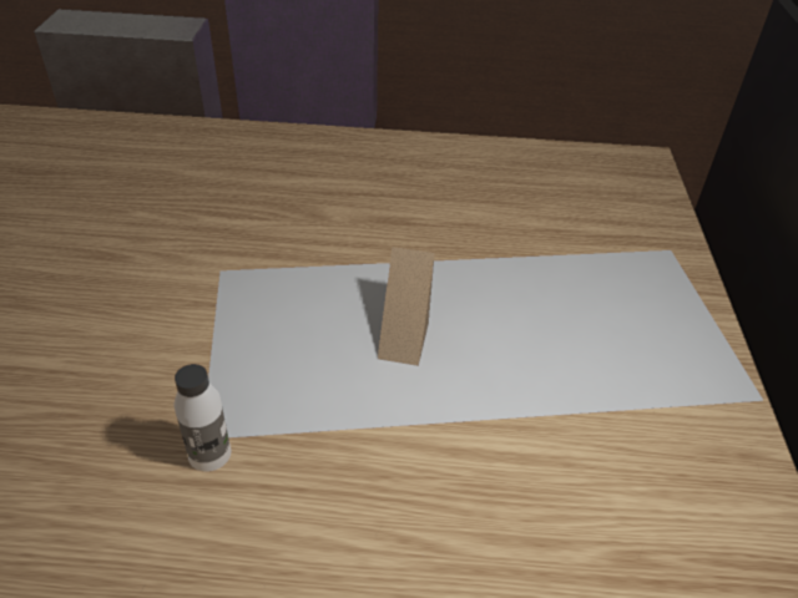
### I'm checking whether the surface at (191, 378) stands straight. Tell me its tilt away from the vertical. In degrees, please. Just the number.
90

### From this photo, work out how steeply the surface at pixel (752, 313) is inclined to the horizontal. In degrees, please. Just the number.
90

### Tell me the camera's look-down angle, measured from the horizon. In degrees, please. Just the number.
42

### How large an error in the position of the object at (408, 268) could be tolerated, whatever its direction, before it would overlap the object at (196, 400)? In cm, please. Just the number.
20

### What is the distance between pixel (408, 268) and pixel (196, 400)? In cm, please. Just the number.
29

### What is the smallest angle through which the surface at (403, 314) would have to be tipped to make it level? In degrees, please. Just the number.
57

